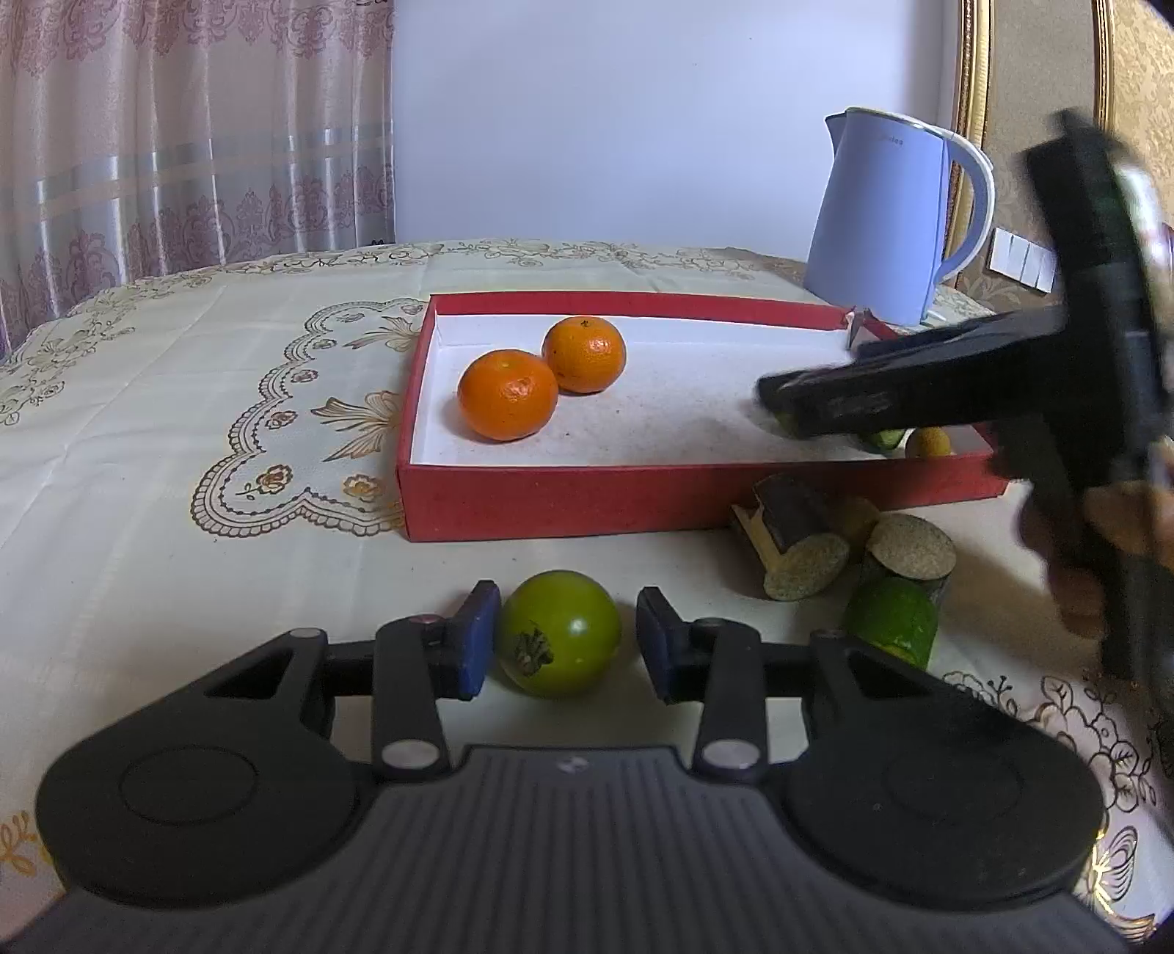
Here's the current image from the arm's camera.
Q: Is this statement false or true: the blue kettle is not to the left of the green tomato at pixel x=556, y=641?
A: true
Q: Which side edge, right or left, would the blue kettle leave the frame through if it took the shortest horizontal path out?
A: right
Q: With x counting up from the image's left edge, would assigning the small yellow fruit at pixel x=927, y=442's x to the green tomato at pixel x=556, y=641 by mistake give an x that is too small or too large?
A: too large
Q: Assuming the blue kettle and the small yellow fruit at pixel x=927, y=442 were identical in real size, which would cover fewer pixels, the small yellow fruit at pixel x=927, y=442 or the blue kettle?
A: the blue kettle
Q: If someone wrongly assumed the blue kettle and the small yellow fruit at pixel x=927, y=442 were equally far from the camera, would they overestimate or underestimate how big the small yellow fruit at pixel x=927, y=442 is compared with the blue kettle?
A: overestimate
